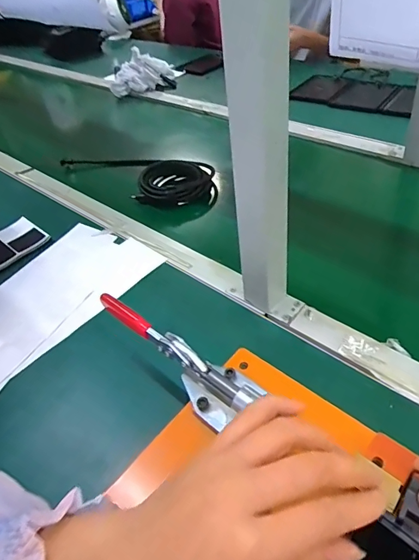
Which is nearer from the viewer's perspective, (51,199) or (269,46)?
(269,46)

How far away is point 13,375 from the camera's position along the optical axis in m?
0.52

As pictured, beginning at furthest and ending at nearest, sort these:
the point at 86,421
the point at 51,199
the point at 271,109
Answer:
the point at 51,199 > the point at 86,421 > the point at 271,109

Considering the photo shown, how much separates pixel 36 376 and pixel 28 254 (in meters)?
0.23

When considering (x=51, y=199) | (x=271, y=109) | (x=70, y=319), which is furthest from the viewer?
(x=51, y=199)

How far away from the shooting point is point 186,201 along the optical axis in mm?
732

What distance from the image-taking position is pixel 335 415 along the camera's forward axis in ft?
1.04

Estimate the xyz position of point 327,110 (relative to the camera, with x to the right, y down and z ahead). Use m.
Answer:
(0.282, -0.406, 0.964)

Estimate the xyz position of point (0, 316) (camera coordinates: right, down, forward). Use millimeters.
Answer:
(-289, 48, 603)

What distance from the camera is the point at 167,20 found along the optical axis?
61.06 inches

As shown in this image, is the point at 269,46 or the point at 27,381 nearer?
the point at 269,46

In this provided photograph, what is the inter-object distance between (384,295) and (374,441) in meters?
0.62

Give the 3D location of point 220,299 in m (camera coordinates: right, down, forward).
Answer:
(0.015, 0.024, 0.554)

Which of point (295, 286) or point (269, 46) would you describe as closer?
point (269, 46)

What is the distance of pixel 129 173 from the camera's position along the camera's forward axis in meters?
0.81

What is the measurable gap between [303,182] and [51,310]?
19.13 inches

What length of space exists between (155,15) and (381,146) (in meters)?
1.53

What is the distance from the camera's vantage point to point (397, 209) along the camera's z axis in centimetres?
79.0

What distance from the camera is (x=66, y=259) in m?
0.67

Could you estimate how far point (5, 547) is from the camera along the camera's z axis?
0.27 meters

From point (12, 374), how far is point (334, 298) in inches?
23.58

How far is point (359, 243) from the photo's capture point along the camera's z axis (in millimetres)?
821

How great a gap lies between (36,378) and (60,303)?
14.7 cm
